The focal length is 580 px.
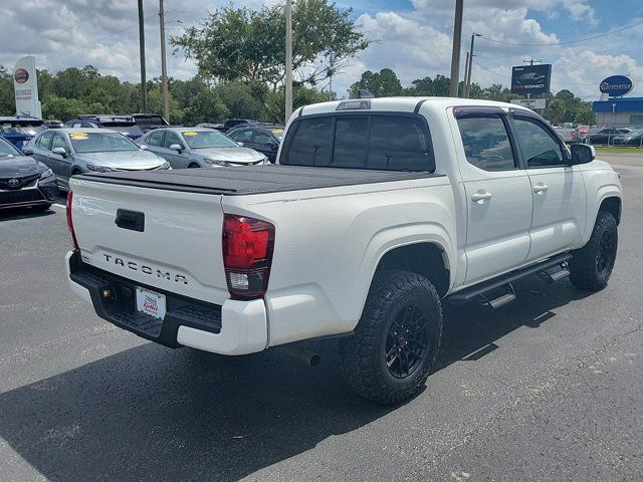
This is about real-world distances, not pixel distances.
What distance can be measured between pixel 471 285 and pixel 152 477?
8.38 ft

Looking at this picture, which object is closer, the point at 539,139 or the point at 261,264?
the point at 261,264

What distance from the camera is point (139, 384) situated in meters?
3.96

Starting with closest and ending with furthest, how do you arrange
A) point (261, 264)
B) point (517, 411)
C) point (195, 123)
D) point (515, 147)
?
point (261, 264) < point (517, 411) < point (515, 147) < point (195, 123)

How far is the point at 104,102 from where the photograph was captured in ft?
172

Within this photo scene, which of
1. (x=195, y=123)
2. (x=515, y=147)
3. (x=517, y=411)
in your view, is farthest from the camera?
(x=195, y=123)

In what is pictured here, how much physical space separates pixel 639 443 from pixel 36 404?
357 cm

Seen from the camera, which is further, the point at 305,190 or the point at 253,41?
the point at 253,41

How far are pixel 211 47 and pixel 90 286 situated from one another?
3387 centimetres

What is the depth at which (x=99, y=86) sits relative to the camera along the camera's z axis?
55.3 meters

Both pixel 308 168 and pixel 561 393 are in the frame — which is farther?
pixel 308 168

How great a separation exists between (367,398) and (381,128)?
6.63ft

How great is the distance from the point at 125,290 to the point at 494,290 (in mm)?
2786

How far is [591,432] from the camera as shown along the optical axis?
3.30 metres

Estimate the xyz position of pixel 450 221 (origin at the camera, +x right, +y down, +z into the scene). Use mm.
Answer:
(855, -130, 3855)

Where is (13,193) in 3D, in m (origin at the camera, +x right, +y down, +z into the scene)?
(-5.34, -0.83, 10.10)

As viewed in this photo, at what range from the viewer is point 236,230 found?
109 inches

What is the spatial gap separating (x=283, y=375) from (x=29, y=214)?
8622mm

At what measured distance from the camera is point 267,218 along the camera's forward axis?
2805 mm

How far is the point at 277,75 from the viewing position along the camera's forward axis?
36.0 metres

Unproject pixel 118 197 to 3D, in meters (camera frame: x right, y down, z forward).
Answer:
(-1.20, -0.26, 3.42)

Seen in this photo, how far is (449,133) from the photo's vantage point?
159 inches

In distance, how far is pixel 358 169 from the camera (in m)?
4.49
